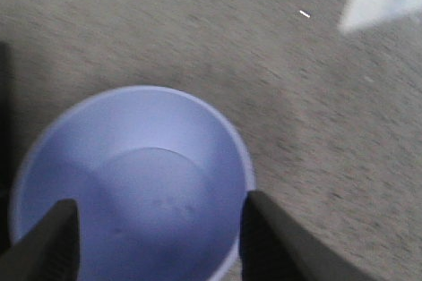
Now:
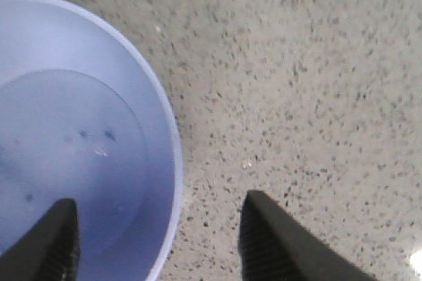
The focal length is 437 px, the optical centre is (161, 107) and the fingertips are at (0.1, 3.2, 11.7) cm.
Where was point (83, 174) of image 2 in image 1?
[161, 228]
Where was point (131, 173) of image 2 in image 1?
[197, 237]
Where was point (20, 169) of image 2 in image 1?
[118, 210]
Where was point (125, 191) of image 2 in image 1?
[190, 246]
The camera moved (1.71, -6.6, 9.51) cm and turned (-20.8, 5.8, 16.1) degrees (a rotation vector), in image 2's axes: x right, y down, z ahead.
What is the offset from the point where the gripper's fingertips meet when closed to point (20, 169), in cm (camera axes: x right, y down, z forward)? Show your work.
Match in image 1: (118, 210)
Lens distortion: small
Corrected for the turn = (118, 210) rotated by (20.8, -5.8, -16.1) degrees = (82, 65)
Disparity in y = 65 - 169 = -104 px
Pixels from centre = 65 - 107 = -42 px
Depth = (focal length * move down - pixels from centre * move ahead) / disparity = (437 * (-6.6) - (-42) * 9.51) / (-104) = (-2884.2 - (-399.42)) / (-104) = -2484.78 / (-104) = 23.9 cm
Right of the camera = (x - centre x) * depth / focal length = (20 - 161) * 23.9 / 437 = -7.7 cm
Down from the camera = (y - centre y) * depth / focal length = (169 - 107) * 23.9 / 437 = 3.4 cm
Offset = (right, down, depth) - fingertips = (-7.7, 3.4, 23.9) - (0.1, 3.2, 11.7) = (-7.8, 0.2, 12.2) cm
Would closing now pinch that exact spot? no
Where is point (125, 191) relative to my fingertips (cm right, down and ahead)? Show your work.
Match in image 1: (190, 246)
Lens distortion: small
Corrected for the turn = (190, 246) rotated by (20.8, -5.8, -16.1) degrees = (159, 78)
Disparity in y = 78 - 191 = -113 px
Pixels from centre = 78 - 107 = -29 px
Depth = (focal length * move down - pixels from centre * move ahead) / disparity = (437 * (-6.6) - (-29) * 9.51) / (-113) = (-2884.2 - (-275.79)) / (-113) = -2608.41 / (-113) = 23.1 cm
Right of the camera = (x - centre x) * depth / focal length = (125 - 161) * 23.1 / 437 = -1.9 cm
Down from the camera = (y - centre y) * depth / focal length = (191 - 107) * 23.1 / 437 = 4.4 cm
Offset = (right, down, depth) - fingertips = (-1.9, 4.4, 23.1) - (0.1, 3.2, 11.7) = (-2.0, 1.2, 11.4) cm
Would closing now pinch that exact spot? no
